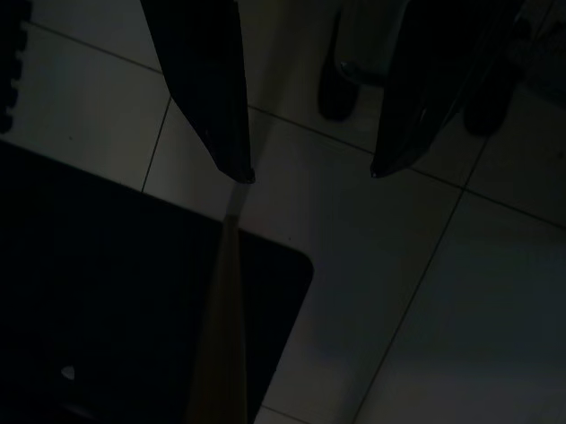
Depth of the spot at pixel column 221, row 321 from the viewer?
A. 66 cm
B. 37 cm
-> B.
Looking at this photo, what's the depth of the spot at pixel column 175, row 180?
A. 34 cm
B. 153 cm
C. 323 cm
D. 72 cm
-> D.
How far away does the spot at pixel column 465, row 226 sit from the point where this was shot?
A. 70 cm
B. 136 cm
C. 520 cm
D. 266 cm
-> A.
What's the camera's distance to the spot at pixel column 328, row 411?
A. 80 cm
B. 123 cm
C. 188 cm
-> A.
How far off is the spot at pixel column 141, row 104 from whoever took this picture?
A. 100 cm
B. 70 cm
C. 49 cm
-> B.
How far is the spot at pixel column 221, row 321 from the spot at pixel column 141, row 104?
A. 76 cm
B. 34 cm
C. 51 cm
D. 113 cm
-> C.
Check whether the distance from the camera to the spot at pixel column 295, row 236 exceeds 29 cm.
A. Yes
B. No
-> A.
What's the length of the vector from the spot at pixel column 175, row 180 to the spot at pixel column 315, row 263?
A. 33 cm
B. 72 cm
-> A.
